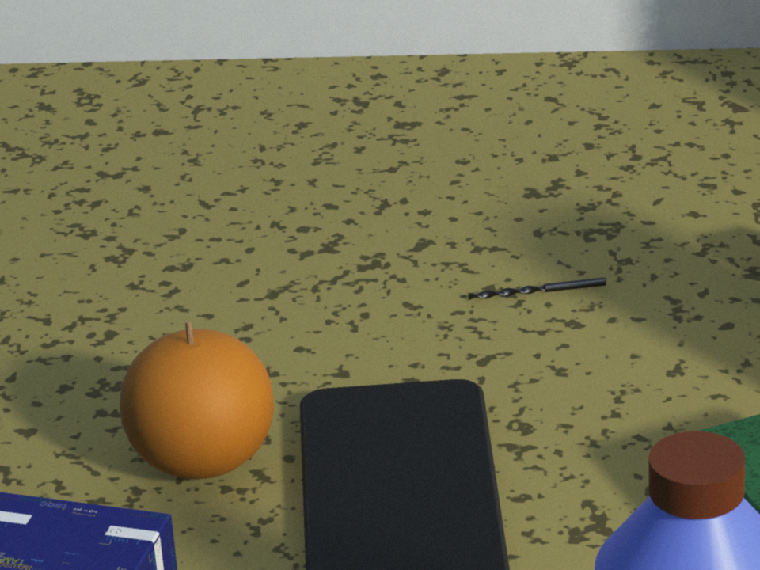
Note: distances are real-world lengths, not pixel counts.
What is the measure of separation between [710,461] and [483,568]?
198 millimetres

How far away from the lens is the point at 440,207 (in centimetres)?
128.5

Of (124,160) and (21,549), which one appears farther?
(124,160)

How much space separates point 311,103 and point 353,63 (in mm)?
50

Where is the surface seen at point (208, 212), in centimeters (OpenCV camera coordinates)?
(-8.2, -3.5, 129.3)

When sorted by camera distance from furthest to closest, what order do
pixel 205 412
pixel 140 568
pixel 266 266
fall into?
1. pixel 266 266
2. pixel 205 412
3. pixel 140 568

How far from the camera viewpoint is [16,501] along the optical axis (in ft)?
3.356

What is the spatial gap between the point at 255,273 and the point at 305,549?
0.753 feet

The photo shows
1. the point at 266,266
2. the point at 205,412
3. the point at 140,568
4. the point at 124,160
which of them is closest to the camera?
the point at 140,568

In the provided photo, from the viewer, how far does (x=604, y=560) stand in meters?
0.864

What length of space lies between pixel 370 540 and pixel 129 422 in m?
0.112

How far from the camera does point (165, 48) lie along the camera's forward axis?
1.439 m

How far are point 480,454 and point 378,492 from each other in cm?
4.8

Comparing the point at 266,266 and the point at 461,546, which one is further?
the point at 266,266

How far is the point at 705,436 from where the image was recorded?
853mm

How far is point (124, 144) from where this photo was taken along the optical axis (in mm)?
1360

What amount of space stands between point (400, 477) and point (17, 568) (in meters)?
0.170

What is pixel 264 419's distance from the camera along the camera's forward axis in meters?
1.081

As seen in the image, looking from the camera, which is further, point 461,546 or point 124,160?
point 124,160

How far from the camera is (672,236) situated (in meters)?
1.249

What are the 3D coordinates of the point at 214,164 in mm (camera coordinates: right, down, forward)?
(-82, -60, 1336)

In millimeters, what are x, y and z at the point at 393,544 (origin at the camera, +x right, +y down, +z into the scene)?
(5, 100, 1037)

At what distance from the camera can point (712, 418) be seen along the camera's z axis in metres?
1.115
